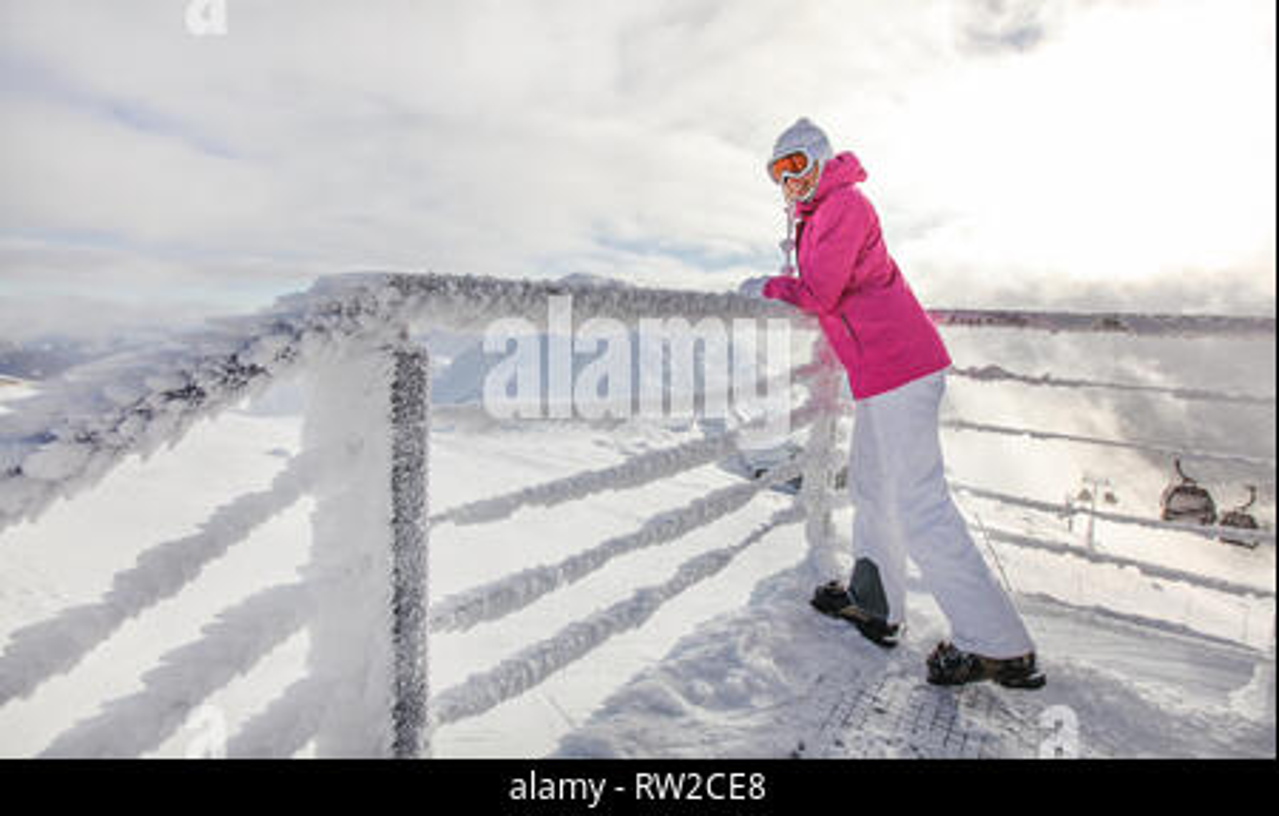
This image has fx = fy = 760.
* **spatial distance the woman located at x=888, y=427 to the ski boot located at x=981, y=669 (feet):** 2.4
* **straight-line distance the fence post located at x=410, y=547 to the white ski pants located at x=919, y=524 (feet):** 4.8
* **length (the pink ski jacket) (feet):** 2.2
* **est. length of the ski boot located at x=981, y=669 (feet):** 1.1
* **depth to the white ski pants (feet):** 7.2
